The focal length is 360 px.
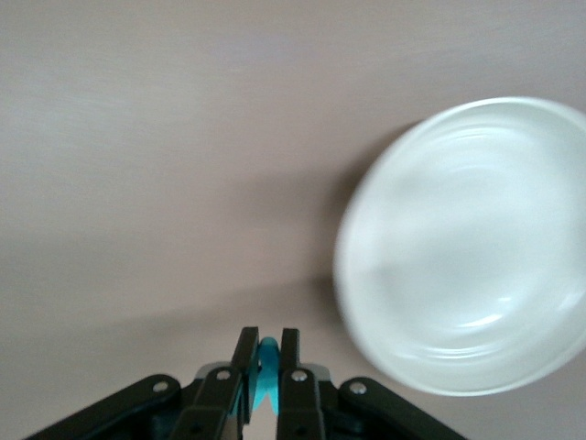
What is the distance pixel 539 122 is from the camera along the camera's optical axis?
8.57 inches

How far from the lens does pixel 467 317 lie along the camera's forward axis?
0.841 ft

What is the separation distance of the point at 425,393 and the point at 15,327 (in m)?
0.293

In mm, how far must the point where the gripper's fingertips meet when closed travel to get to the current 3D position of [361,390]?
65

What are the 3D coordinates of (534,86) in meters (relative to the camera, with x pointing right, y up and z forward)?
(0.157, 0.089, 0.231)

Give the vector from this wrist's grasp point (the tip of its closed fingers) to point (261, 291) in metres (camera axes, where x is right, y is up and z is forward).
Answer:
(-0.012, 0.013, 0.077)

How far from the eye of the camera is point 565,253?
0.824 ft

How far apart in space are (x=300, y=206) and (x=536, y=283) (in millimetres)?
182

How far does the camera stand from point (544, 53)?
0.746 ft

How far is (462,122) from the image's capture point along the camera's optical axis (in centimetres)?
21.6

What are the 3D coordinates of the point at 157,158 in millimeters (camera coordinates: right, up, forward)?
(-85, 39, 218)

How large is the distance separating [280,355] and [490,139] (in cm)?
19.2

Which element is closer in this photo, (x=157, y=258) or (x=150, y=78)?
(x=150, y=78)

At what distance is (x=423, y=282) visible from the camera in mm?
246

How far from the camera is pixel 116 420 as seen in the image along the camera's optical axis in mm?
96

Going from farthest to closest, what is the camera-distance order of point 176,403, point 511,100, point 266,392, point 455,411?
point 455,411 > point 511,100 > point 266,392 > point 176,403

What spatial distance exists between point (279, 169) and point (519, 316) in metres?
0.207

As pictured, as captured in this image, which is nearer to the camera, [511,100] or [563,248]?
[511,100]

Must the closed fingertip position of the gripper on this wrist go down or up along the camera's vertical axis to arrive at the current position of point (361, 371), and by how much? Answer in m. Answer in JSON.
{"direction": "down", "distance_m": 0.051}

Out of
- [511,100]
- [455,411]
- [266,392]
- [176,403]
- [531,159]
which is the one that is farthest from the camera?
[455,411]

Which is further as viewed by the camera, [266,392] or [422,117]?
[422,117]

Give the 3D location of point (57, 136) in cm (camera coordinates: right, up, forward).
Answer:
(-14.2, 5.1, 21.0)

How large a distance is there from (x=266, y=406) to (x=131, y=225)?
161 millimetres

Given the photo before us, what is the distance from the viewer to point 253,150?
22.2 cm

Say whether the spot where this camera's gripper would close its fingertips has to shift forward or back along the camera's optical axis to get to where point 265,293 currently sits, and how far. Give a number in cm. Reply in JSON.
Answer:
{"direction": "forward", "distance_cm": 7.8}

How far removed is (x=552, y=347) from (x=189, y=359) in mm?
260

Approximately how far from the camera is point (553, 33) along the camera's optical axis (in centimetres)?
22.5
